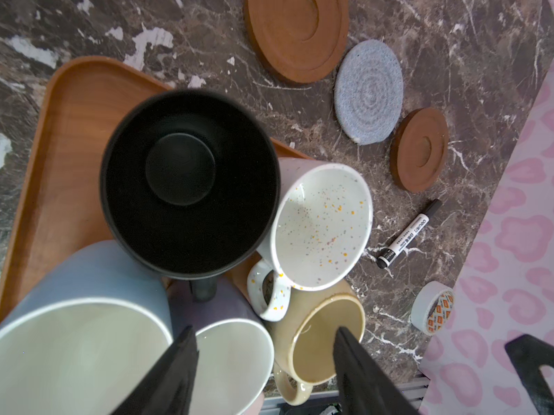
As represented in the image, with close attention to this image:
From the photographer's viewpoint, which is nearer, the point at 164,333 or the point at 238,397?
the point at 164,333

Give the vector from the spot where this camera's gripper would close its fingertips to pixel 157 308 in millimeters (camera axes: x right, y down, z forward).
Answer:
(-59, 1, 26)

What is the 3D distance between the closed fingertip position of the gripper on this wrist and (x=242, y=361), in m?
0.12

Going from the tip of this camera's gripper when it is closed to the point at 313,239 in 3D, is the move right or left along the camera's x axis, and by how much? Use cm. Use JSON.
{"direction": "right", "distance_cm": 4.0}

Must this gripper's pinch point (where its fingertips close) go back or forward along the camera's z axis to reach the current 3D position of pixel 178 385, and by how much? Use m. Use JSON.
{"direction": "back", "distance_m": 0.025}

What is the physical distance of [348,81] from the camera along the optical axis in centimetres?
25.9

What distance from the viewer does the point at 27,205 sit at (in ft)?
0.50

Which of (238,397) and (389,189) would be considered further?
(389,189)

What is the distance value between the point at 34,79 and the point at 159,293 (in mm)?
160

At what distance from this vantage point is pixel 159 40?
176mm

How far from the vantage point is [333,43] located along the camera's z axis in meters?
0.24

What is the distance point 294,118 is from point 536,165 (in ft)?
1.93

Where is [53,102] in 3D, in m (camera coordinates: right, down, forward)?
(-0.150, -0.066, 0.147)

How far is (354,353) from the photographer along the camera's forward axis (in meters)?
0.08

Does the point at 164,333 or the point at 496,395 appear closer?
the point at 164,333

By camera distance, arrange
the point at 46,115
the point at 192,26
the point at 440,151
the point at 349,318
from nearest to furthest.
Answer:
the point at 46,115, the point at 192,26, the point at 349,318, the point at 440,151

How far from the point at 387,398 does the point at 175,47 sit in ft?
0.77

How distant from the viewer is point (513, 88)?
435mm

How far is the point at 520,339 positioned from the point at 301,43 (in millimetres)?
262

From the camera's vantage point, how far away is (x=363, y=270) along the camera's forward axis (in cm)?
35.5

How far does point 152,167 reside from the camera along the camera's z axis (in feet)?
0.60

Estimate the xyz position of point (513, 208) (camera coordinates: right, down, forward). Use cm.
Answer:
(50.3, 0.1, 52.7)

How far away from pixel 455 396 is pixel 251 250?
2.146ft

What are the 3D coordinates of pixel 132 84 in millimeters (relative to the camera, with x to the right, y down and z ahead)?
(-110, -87, 170)

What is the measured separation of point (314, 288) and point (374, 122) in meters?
0.21

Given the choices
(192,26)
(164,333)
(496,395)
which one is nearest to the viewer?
(164,333)

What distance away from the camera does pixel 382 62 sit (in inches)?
10.82
